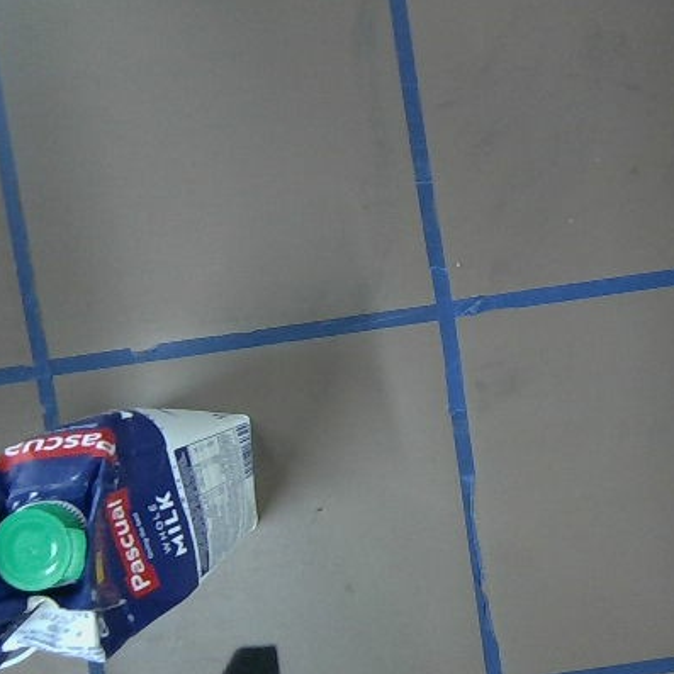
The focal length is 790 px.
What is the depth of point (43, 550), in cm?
28.7
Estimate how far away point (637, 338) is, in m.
0.479
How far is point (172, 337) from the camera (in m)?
0.475
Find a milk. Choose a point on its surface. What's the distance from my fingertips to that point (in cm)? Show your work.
Where the fingertips would meet: at (514, 659), depth ≈ 16.0 cm
Milk: at (95, 537), depth ≈ 29.6 cm
Ahead = object depth - fingertip depth = 29.6 - 16.0 = 13.6 cm
Right of the fingertips ≈ -14.7 cm
Down from the fingertips ≈ 0.3 cm
Distance = √(ahead² + right² + down²) = √(13.6² + (-14.7)² + 0.3²) = 20.0 cm
